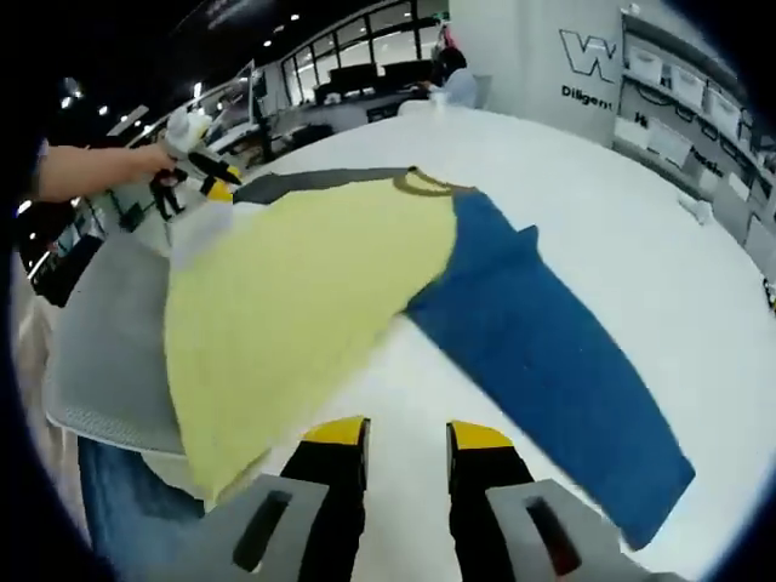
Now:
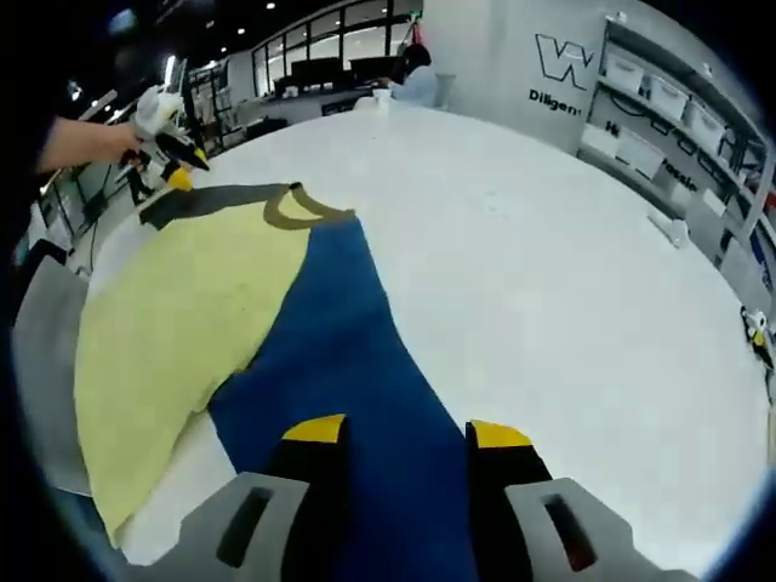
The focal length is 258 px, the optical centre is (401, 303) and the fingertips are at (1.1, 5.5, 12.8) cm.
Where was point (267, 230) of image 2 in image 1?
[408, 198]
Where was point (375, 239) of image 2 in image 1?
[499, 206]
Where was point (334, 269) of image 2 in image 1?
[483, 224]
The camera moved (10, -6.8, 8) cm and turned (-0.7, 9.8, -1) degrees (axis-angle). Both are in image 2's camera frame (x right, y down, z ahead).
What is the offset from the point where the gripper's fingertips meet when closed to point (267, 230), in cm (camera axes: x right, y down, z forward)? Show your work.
Same point in image 1: (408, 198)
Lens distortion: too large to triangulate
Depth by eye ≈ 23.8 cm
Right of the camera ≈ -14.2 cm
Down from the camera ≈ -7.6 cm
Offset = (right, down, depth) − fingertips = (-14.2, -7.6, 23.8) − (1.1, 5.5, 12.8) = (-15.3, -13.1, 11.0) cm
Between the fingers? no
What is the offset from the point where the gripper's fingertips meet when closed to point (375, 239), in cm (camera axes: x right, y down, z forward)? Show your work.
Same point in image 1: (499, 206)
Lens distortion: too large to triangulate
Depth by eye ≈ 23.6 cm
Right of the camera ≈ -2.5 cm
Down from the camera ≈ -6.0 cm
Offset = (right, down, depth) − fingertips = (-2.5, -6.0, 23.6) − (1.1, 5.5, 12.8) = (-3.6, -11.5, 10.8) cm
Between the fingers? no
